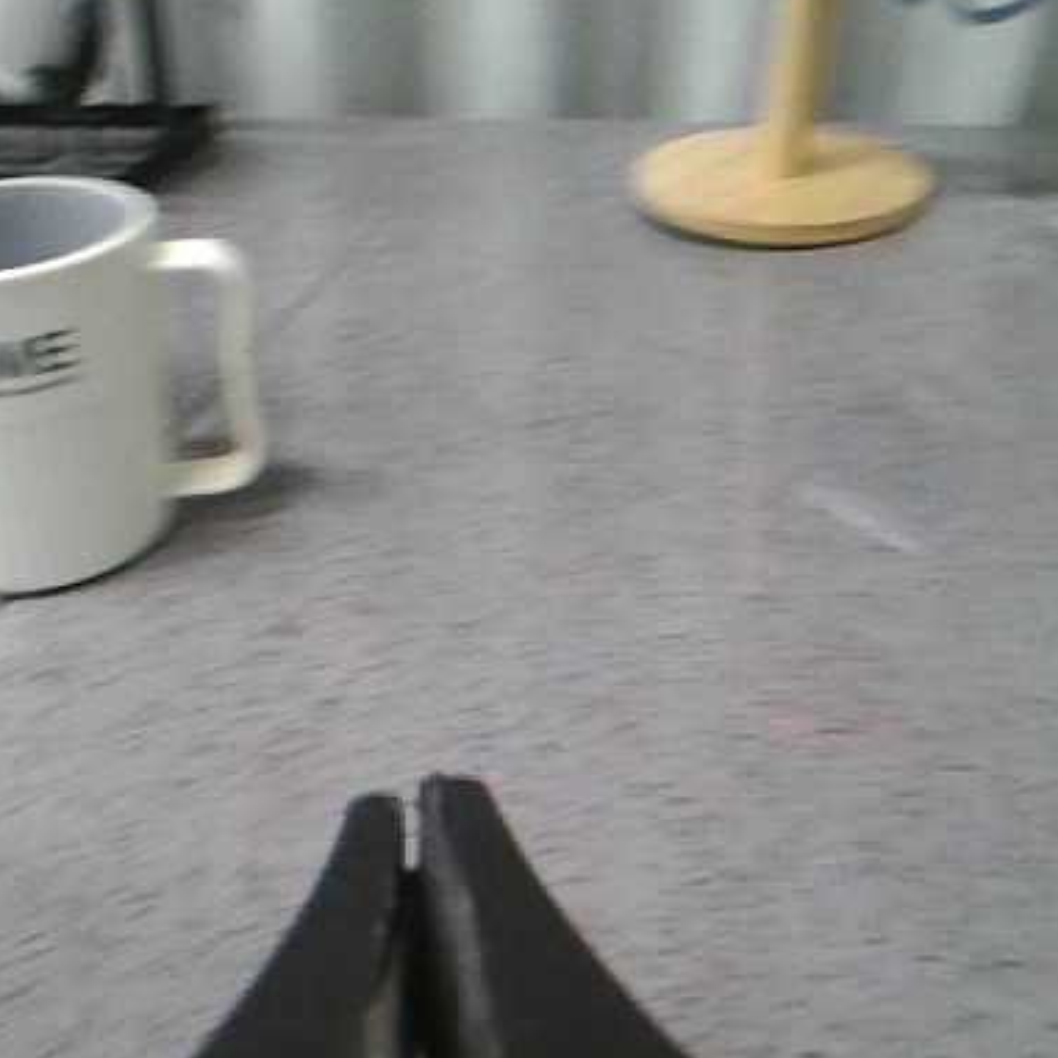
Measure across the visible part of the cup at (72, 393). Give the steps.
Physical span ~ 11.6 cm
Edges: (11, 178), (121, 565)
Span in the image = sqrt((121 - 11)**2 + (565 - 178)**2) = 402 px
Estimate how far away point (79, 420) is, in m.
0.357
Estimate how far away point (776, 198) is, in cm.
58.7
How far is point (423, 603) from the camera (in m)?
0.364
